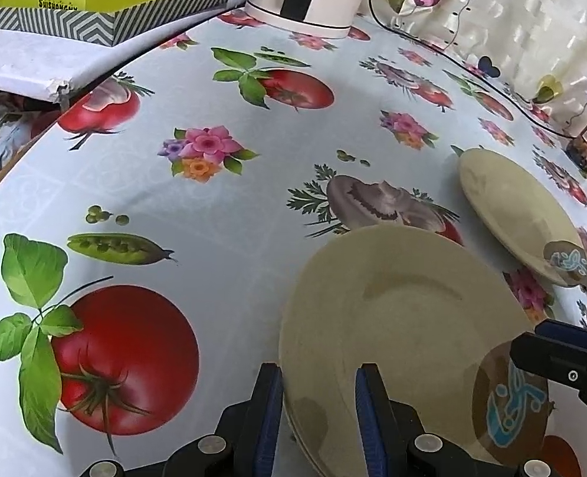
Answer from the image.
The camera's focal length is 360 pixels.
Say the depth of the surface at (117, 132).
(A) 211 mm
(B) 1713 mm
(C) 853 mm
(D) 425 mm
(A)
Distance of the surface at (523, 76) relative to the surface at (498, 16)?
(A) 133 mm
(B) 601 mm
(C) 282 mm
(A)
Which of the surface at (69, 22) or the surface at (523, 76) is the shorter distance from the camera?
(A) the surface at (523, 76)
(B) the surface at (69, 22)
(B)
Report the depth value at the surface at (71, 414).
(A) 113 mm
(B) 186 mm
(A)
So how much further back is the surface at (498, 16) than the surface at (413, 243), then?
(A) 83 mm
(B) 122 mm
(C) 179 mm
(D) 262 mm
(D)
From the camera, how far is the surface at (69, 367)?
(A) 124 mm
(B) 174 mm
(A)
